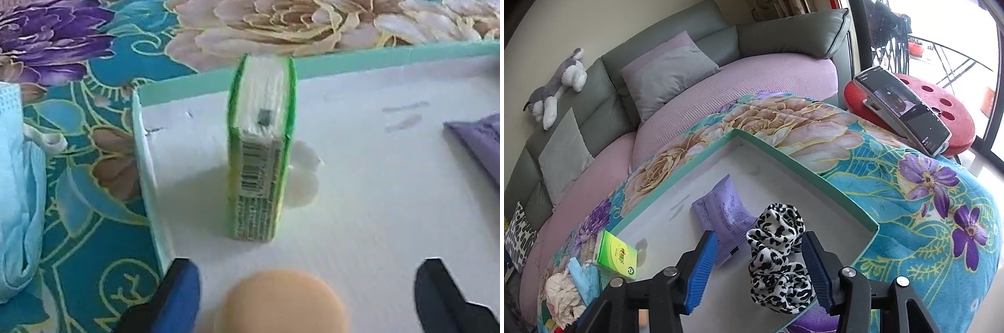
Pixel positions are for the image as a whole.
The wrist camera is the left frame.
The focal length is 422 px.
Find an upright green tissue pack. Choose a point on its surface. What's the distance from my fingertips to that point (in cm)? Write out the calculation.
Where the fingertips would meet: at (303, 269), depth ≈ 13.1 cm
Upright green tissue pack: at (259, 149), depth ≈ 14.0 cm
Ahead = object depth - fingertip depth = 14.0 - 13.1 = 0.9 cm
Right of the fingertips ≈ -1.5 cm
Down from the fingertips ≈ -3.8 cm
Total distance = √(ahead² + right² + down²) = √(0.9² + (-1.5)² + (-3.8)²) = 4.2 cm
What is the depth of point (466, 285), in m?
0.178
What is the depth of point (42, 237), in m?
0.160
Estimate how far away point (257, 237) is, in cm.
18.1
